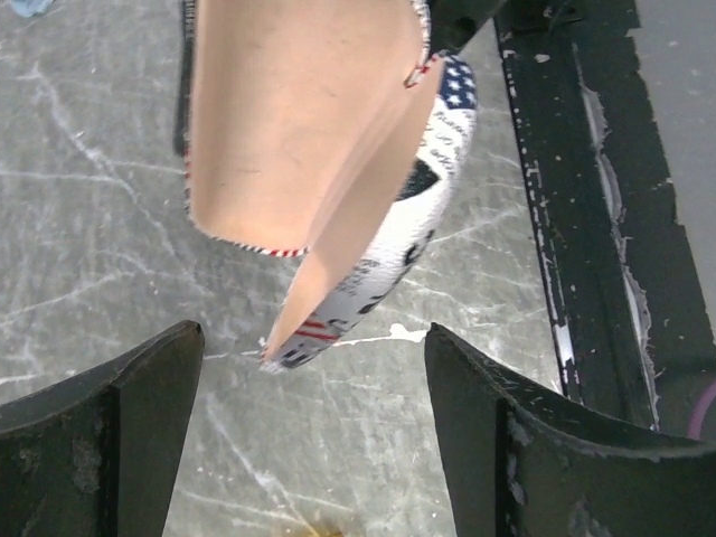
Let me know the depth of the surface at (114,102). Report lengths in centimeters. Approximately 51.8 centimeters.
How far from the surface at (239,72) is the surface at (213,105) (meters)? approx 0.016 meters
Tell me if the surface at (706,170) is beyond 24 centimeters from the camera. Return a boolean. true
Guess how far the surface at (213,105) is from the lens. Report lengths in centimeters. About 14.9 centimeters from the camera.
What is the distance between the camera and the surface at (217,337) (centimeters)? Maybe 45.3 centimeters.
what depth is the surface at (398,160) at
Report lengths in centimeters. Depth: 11.0 centimeters.
